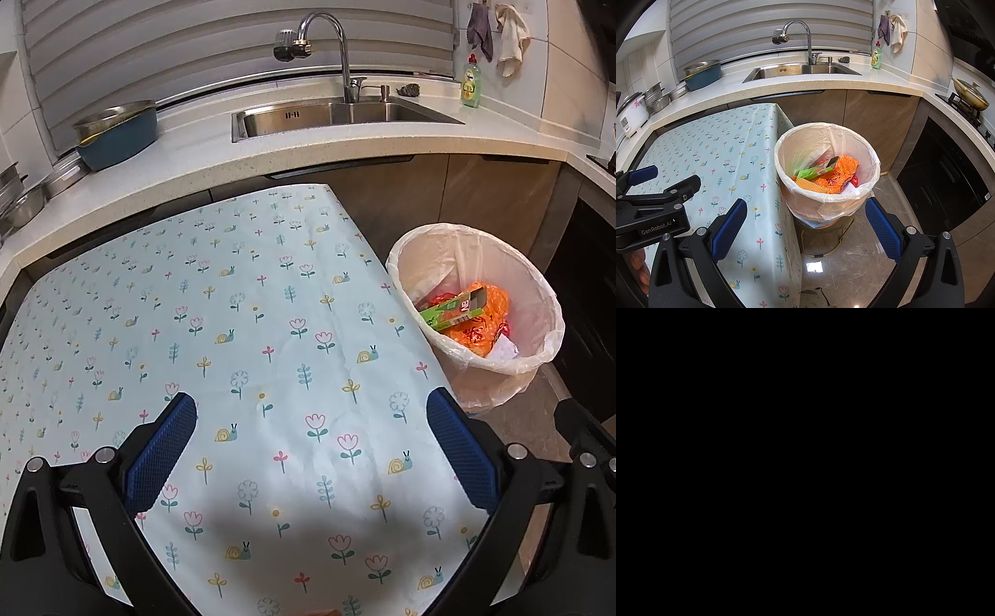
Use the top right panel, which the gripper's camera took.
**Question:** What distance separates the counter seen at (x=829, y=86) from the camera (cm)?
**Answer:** Looks like 53.4 cm.

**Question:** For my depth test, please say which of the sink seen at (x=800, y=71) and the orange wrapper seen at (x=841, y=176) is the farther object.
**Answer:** Farther: the sink

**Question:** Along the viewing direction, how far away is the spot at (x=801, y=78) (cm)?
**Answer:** The camera is 53.1 cm from the spot at (x=801, y=78).

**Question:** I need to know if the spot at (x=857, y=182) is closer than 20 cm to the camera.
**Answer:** nope

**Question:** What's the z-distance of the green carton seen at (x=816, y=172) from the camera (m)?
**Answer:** 0.401 m.

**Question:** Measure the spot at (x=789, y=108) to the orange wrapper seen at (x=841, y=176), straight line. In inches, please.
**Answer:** Close to 14.5 in.

